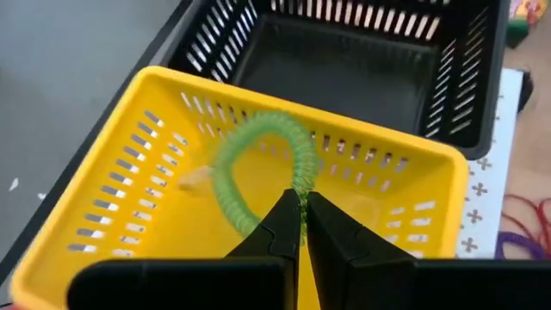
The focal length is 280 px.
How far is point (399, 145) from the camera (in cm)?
11.6
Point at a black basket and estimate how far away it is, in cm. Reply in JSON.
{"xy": [389, 63], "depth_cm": 19.7}
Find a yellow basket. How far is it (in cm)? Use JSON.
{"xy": [393, 176], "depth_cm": 14.1}
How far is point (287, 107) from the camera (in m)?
0.126
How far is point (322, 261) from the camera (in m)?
0.078
